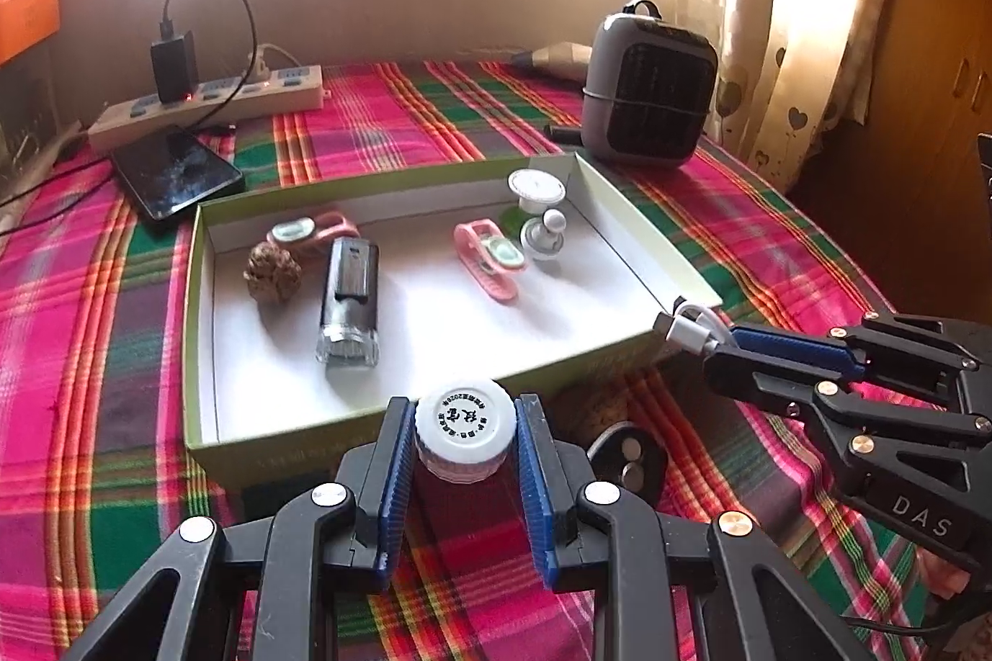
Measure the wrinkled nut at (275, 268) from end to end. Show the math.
Actual span ≈ 2.7 cm
Edges: (264, 302), (282, 248)
Span in pixels = √((282 - 264)² + (302 - 248)²) = 57 px
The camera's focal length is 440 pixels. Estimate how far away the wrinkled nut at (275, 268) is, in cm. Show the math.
Depth = focal length × actual span / span in pixels = 440 × 2.7 / 57 = 20.8 cm
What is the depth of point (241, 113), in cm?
36.2
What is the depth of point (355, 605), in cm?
12.3
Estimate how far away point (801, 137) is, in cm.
70.7
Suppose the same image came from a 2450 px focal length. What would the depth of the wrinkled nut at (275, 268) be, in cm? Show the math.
Depth = focal length × actual span / span in pixels = 2450 × 2.7 / 57 = 116.1 cm
